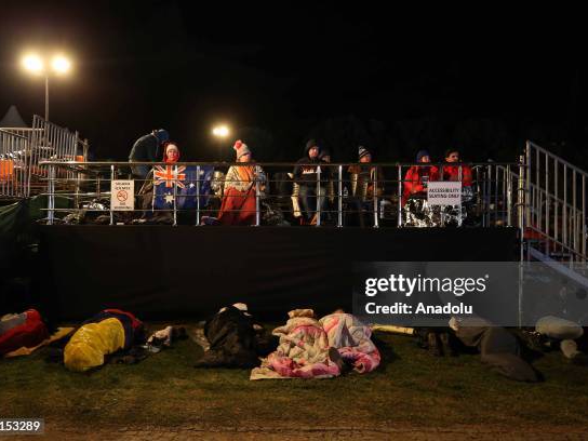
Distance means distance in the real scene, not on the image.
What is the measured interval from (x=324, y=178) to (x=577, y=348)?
492cm

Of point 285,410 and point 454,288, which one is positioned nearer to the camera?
point 285,410

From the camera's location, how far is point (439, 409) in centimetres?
646

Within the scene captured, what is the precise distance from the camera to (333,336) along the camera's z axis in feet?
27.3

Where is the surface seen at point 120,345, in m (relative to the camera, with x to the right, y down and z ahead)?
(-2.42, 1.74, 8.53)

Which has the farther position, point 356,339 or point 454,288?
point 454,288

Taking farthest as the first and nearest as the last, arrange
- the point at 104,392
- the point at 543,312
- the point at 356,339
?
1. the point at 543,312
2. the point at 356,339
3. the point at 104,392

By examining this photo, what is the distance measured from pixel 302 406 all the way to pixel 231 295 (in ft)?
12.7

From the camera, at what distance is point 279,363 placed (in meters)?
7.74

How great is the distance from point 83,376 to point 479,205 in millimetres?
7058

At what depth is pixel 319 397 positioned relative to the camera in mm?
6829

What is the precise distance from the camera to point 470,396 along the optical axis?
22.6ft

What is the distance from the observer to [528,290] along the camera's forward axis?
10.1m

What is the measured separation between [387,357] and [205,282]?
329cm

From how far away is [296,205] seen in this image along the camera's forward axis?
11.4 meters

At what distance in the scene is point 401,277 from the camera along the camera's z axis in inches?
400

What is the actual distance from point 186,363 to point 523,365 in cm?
437

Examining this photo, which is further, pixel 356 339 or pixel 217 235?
pixel 217 235

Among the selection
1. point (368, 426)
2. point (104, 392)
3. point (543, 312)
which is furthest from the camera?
point (543, 312)

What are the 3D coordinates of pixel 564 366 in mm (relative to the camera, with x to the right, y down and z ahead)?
(3620, 1958, 8186)

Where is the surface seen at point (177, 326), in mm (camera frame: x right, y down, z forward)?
(-1869, 1712, 9833)

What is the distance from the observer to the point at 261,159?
28529mm

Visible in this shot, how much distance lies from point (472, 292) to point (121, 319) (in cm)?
565
